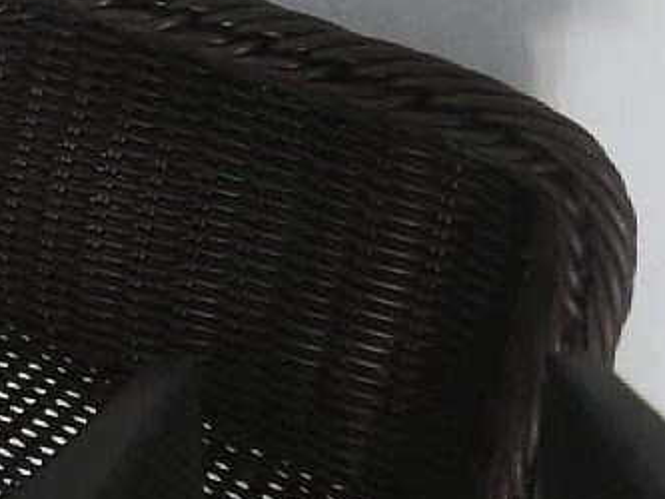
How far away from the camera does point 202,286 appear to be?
0.354 m

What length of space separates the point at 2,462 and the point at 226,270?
9.3 cm

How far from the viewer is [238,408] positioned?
13.97 inches

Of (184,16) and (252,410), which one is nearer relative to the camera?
(184,16)

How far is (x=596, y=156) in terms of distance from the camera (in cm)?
20.9

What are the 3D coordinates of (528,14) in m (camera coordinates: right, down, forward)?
(0.060, -0.071, 0.307)

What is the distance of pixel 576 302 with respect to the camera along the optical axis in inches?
8.34

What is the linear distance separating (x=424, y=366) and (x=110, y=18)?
0.147 meters

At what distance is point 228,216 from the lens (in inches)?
13.71

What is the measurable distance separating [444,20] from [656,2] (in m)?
0.063

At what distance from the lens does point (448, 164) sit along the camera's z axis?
1.043ft

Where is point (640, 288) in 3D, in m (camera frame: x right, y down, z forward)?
(0.091, 0.011, 0.304)

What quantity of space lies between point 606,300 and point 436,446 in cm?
13.2

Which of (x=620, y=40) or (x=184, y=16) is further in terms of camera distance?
(x=620, y=40)

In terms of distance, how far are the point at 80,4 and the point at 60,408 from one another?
0.527ft

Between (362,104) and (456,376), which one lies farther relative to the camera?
(456,376)

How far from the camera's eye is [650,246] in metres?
0.301

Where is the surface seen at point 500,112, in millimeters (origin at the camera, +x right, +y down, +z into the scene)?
(35, -29, 213)

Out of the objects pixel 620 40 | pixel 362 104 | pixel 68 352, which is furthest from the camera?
pixel 68 352

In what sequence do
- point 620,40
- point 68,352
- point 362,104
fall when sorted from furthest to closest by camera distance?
point 68,352 → point 620,40 → point 362,104

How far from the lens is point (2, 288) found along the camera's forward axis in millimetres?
387

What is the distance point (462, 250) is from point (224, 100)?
9.5 cm

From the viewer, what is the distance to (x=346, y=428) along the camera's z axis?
34.0 cm
